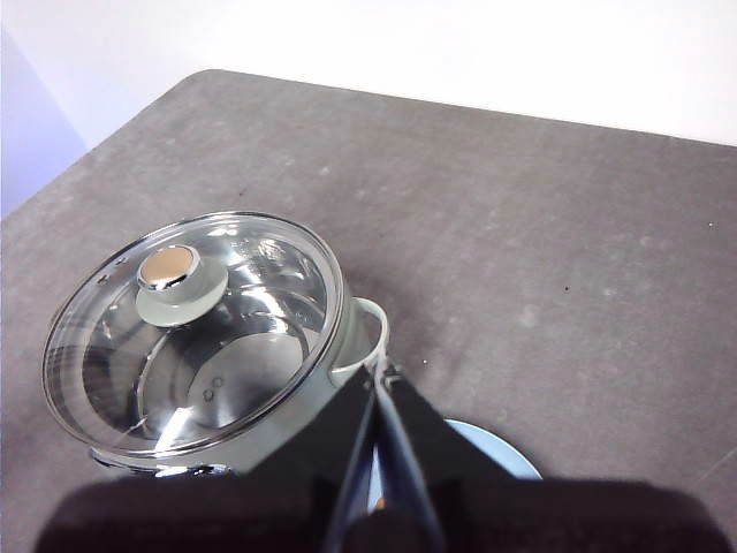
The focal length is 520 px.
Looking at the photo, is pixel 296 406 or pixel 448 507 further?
pixel 296 406

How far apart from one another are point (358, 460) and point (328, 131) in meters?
0.768

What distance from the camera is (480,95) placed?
781 mm

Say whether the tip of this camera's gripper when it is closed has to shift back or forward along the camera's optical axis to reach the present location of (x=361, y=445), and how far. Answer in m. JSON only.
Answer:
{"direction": "back", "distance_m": 0.038}

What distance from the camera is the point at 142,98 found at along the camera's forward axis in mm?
1195

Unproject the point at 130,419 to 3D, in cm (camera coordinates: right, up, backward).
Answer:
(-21.4, -12.6, -45.2)

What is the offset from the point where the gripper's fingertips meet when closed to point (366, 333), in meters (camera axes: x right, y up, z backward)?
(-0.009, -0.024, -0.304)

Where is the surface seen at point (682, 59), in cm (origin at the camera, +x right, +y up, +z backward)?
(35.7, 25.3, -61.1)

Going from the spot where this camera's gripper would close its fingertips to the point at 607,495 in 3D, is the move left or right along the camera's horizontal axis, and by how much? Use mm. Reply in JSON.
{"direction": "right", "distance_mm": 25}

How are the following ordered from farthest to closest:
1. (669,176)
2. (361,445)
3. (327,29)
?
(327,29)
(669,176)
(361,445)

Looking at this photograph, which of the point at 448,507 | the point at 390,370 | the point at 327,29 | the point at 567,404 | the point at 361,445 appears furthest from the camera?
the point at 327,29

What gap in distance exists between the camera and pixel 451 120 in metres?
0.782

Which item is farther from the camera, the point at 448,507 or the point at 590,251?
the point at 590,251

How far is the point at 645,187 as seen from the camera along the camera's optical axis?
62.5 cm

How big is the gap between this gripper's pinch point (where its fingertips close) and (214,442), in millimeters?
257

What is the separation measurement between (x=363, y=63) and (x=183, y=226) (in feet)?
1.628

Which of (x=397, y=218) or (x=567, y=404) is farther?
(x=397, y=218)

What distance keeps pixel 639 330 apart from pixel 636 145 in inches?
11.50

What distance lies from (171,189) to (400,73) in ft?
1.301

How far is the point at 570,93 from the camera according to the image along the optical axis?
71.1 cm

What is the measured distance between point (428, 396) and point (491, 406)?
5.8cm

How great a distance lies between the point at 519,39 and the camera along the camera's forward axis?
0.691m

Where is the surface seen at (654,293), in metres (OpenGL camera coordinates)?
(0.280, -0.019, -0.528)

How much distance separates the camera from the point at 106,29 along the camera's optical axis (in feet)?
3.516

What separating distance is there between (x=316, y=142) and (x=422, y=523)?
768mm

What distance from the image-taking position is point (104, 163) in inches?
33.52

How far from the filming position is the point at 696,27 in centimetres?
58.0
